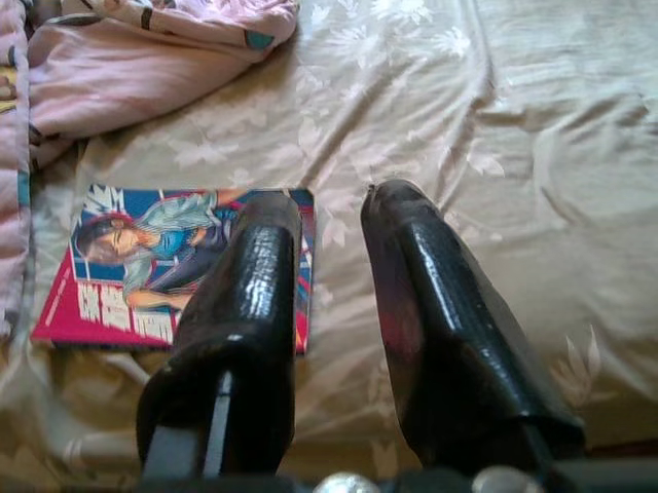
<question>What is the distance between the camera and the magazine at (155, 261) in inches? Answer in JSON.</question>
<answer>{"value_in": 13.7}</answer>
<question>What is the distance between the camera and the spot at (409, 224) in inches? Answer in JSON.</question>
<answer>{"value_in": 3.1}</answer>
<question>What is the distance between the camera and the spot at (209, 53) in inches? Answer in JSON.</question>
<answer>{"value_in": 17.7}</answer>
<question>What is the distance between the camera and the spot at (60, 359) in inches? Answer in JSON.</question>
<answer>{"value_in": 12.3}</answer>
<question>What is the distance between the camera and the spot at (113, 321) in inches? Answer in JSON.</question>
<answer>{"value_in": 12.5}</answer>
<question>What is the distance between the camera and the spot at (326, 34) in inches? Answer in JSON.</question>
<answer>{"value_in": 20.7}</answer>
